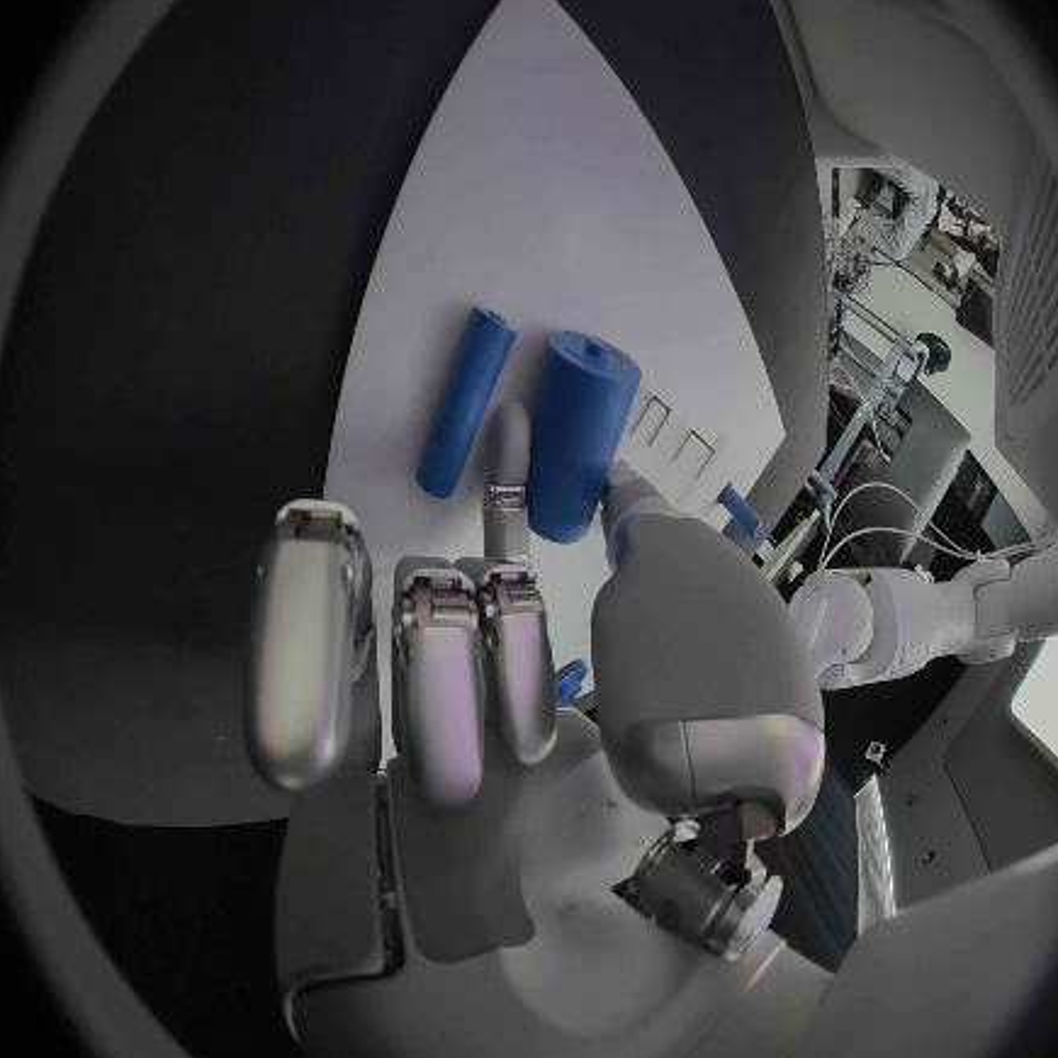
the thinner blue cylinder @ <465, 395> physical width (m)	0.015
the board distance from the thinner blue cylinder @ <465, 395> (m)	0.051
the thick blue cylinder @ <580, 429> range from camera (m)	0.102
